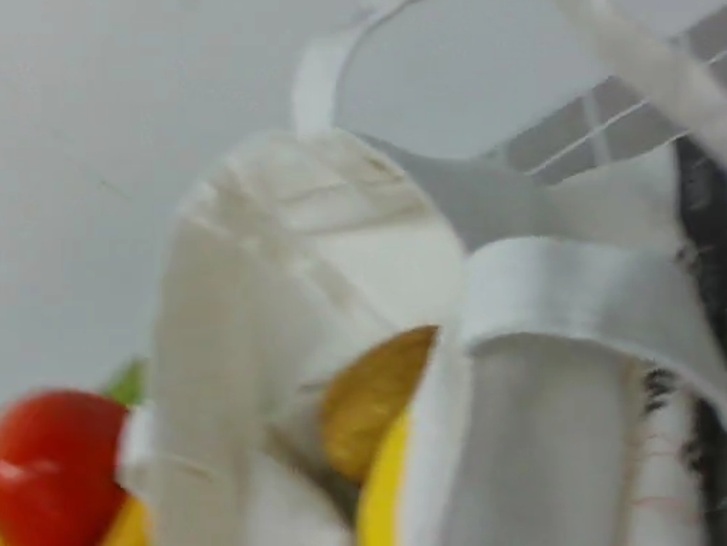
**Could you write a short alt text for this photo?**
A blurry close-up of an open white fabric bag with a brown item and a yellow item inside, and a red item beside it.

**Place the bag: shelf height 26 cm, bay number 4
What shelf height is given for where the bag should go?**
The shelf height given for the bag is 26 cm.

**Along the viewing direction, how far away is the bag located at (539, 498)?**
0.291 m.

**Find the real distance, not the image one, between the point at (97, 455) and the kiwi located at (370, 399).**
0.168 m.

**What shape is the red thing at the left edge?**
Round

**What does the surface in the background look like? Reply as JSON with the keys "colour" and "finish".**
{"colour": "light grey", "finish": "plain and smooth"}

